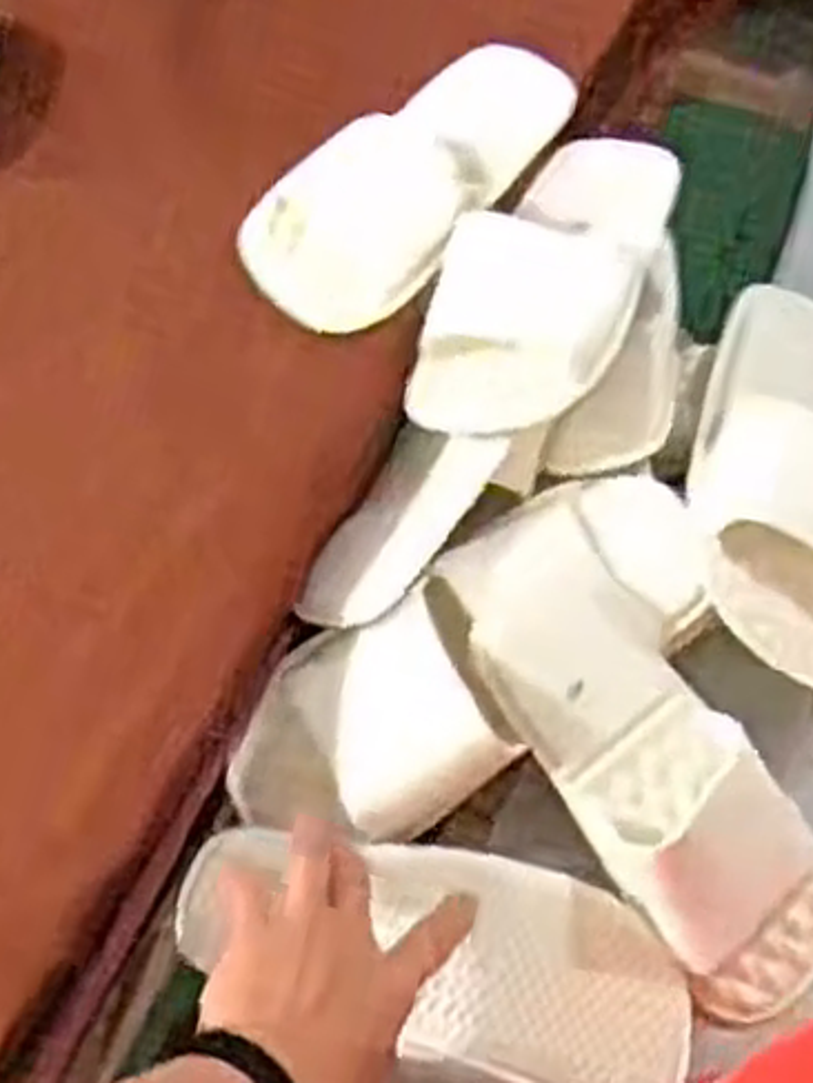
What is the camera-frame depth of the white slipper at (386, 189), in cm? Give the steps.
Opposite edges: (274, 308), (532, 51)
True size parallel to the image plane ≈ 20.4 cm
Size in the image = √((532 - 274)² + (308 - 51)²) = 364 px
Focal length ≈ 1520 px
Depth = focal length × true size / size in the image = 1520 × 20.4 / 364 = 85.2 cm
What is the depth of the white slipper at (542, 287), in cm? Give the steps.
Opposite edges: (596, 138), (478, 436)
True size parallel to the image plane ≈ 17.5 cm
Size in the image = √((596 - 478)² + (436 - 138)²) = 321 px
Depth = focal length × true size / size in the image = 1520 × 17.5 / 321 = 82.9 cm
